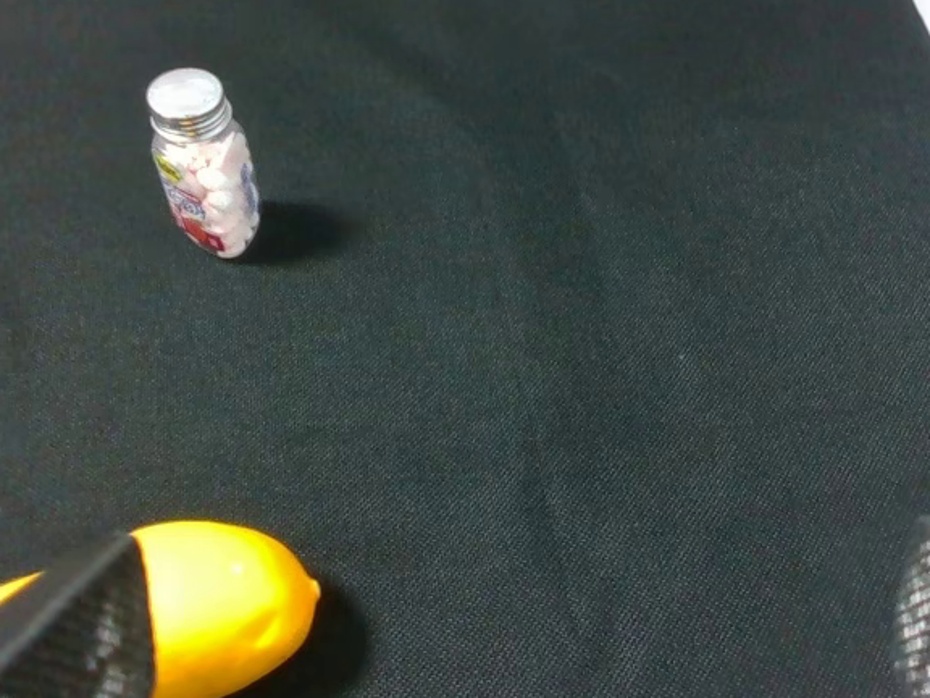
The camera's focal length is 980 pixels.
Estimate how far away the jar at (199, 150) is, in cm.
43.7
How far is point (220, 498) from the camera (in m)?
0.40
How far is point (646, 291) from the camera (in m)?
0.47
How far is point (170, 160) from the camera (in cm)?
42.8
